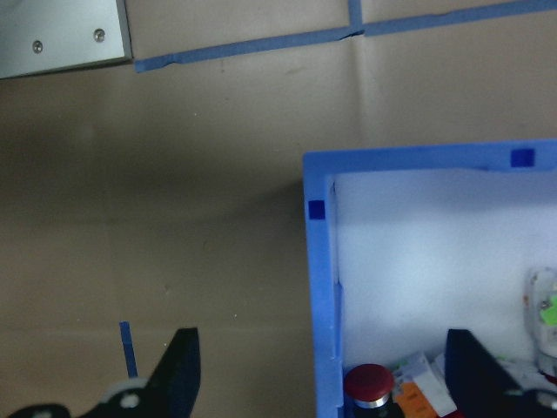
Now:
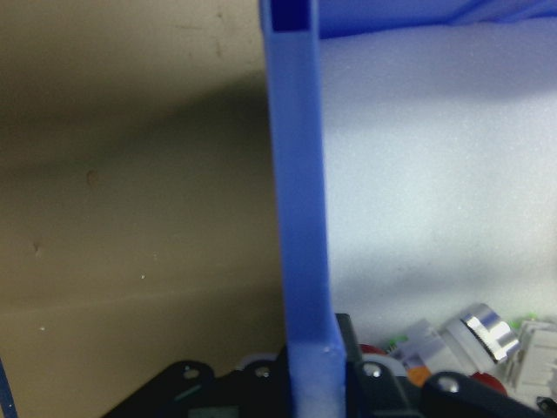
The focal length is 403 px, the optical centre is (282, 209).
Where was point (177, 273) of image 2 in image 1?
[259, 315]
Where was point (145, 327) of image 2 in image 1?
[234, 352]
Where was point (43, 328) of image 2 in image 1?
[165, 344]
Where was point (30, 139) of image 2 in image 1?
[169, 217]
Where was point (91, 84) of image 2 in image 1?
[210, 183]
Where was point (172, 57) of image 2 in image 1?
[264, 166]
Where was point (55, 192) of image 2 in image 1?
[181, 253]
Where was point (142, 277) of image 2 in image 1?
[235, 315]
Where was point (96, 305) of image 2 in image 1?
[202, 332]
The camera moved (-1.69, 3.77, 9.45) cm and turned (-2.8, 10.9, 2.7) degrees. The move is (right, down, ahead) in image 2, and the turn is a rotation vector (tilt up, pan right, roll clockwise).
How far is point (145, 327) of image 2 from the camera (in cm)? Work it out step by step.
In image 1: (234, 352)
Lens distortion: small
Without the rotation = (234, 352) rotated by (2.8, -10.9, -2.7) degrees = (162, 339)
Parallax in x = 162 - 145 = 17 px
Pixels from centre = 162 - 282 = -120 px
Depth = (focal length * move right - pixels from centre * move ahead) / parallax = (403 * (-1.69) - (-120) * 9.45) / 17 = (-681.07 - (-1134)) / 17 = 452.93 / 17 = 26.6 cm
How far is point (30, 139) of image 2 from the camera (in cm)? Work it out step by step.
In image 1: (169, 217)
Lens distortion: small
Without the rotation = (169, 217) rotated by (2.8, -10.9, -2.7) degrees = (81, 205)
Parallax in y = 205 - 139 = 66 px
Pixels from centre = 205 - 209 = -4 px
Depth = (focal length * move down - pixels from centre * move ahead) / parallax = (403 * 3.77 - (-4) * 9.45) / 66 = (1519.31 - (-37.8)) / 66 = 1557.11 / 66 = 23.6 cm
